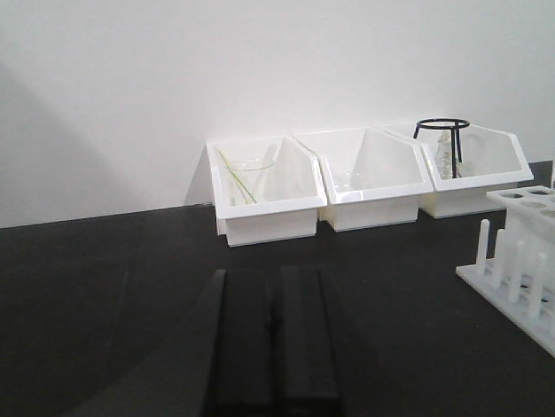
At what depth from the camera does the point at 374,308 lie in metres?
0.470

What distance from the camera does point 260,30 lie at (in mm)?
736

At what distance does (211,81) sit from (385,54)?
320 millimetres

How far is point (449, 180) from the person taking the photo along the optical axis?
64.6 centimetres

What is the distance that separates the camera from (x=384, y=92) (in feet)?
2.689

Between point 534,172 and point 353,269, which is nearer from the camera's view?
point 353,269

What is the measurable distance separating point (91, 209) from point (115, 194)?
0.051m

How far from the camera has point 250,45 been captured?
0.742 meters

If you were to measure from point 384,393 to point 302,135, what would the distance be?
760 millimetres

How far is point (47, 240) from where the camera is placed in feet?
2.273

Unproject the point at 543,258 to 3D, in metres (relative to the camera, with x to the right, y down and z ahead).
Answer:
(0.242, 0.045, 0.407)

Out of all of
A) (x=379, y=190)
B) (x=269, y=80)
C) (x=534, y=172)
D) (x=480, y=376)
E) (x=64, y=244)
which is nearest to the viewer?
(x=480, y=376)

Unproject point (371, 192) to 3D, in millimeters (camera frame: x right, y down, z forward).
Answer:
(133, -24, 626)

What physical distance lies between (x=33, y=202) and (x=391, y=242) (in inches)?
23.71

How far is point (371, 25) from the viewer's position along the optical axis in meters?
0.771

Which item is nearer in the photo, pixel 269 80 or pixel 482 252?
pixel 482 252

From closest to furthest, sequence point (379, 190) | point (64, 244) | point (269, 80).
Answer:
point (379, 190), point (64, 244), point (269, 80)

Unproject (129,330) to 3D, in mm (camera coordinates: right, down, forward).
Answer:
(-153, 126, 458)

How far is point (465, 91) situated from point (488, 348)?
23.56 inches

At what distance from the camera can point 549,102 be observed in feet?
2.945

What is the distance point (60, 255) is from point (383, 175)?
20.52 inches

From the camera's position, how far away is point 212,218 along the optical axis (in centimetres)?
74.2
